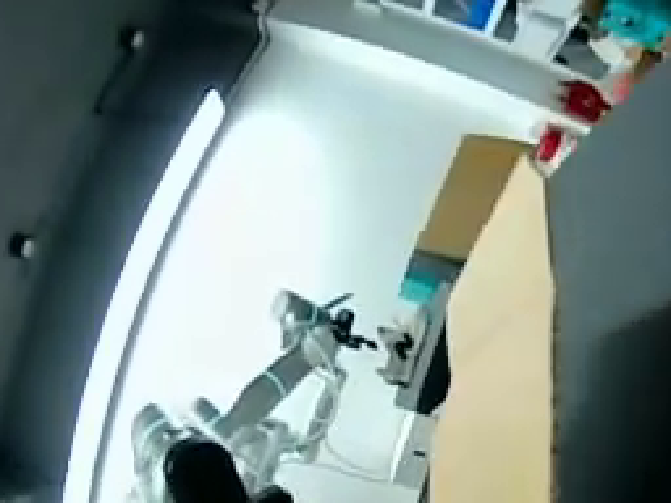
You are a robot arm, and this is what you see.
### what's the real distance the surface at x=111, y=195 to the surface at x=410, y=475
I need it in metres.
2.59 m

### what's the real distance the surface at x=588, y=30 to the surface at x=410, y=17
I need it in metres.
1.20 m

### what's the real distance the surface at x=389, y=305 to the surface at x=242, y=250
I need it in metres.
1.01 m

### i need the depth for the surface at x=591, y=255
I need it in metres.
0.38 m

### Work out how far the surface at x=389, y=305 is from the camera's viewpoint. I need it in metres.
3.30 m

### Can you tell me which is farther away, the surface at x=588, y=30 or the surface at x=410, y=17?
The surface at x=410, y=17

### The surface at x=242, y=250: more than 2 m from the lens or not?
Yes

